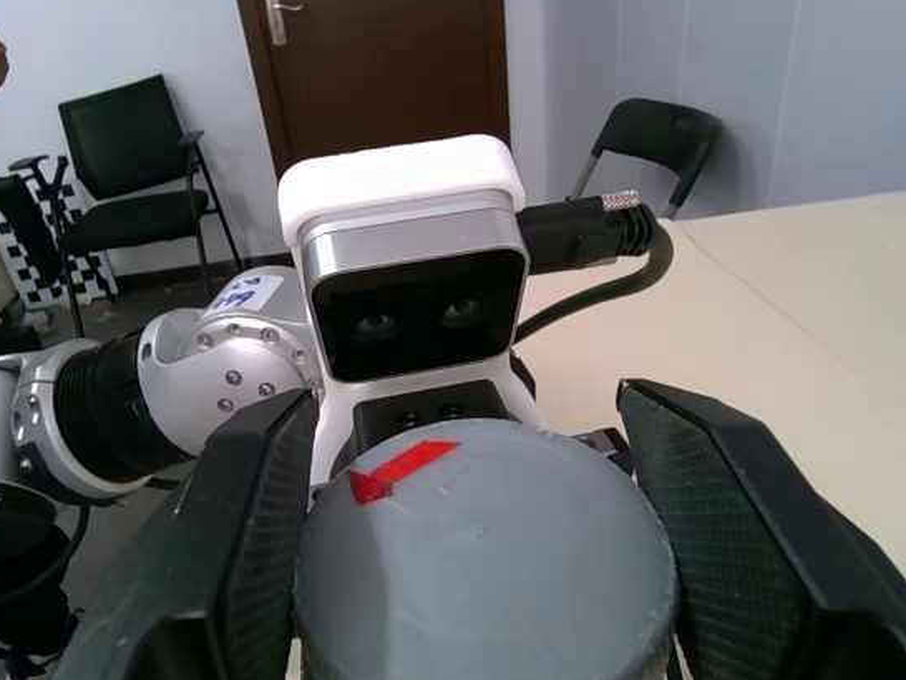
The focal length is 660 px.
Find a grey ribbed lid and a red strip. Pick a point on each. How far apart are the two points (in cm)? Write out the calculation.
Grey ribbed lid: pixel (487, 607), depth ≈ 7.0 cm
Red strip: pixel (372, 486), depth ≈ 8.5 cm
Difference across the image ≈ 1.7 cm
Depth difference = 8.5 − 7.0 = 1.5 cm
Total distance = √(difference across the image² + depth difference²) = √(1.7² + 1.5²) = 2.3 cm
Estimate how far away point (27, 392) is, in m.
0.247
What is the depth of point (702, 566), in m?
0.075
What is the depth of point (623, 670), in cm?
6.5
